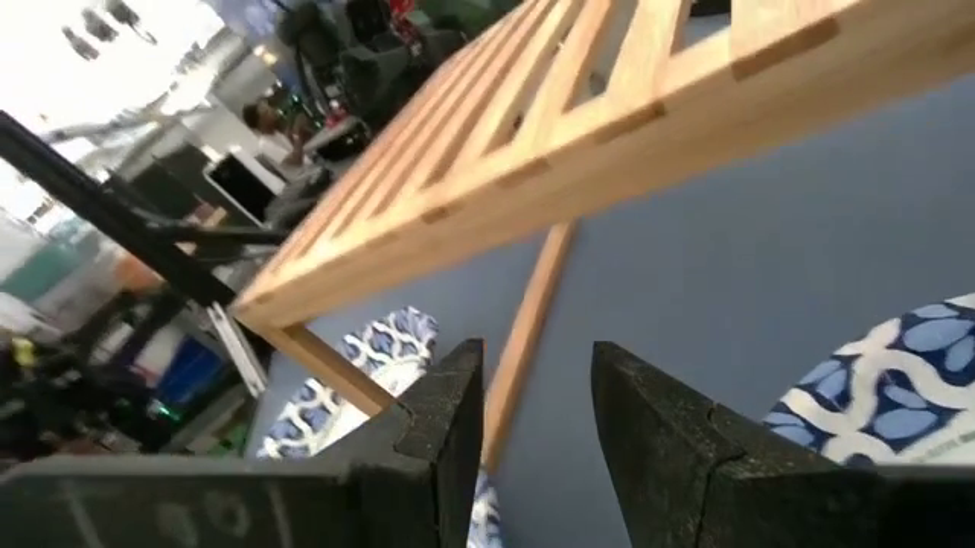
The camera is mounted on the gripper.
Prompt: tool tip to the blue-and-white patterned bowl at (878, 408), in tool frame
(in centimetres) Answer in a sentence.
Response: Getting the fingertips onto the blue-and-white patterned bowl at (878, 408) requires moving 11.8 cm right, 4.2 cm down and 4.0 cm forward.

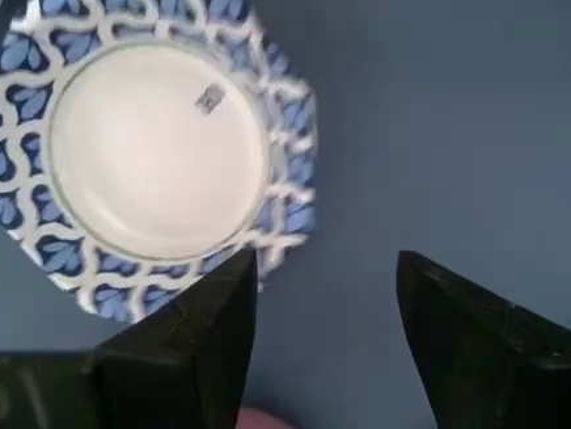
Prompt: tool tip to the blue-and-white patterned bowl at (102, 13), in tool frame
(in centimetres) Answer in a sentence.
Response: Getting the fingertips onto the blue-and-white patterned bowl at (102, 13) requires moving 10.6 cm left, 6.7 cm up and 14.2 cm forward.

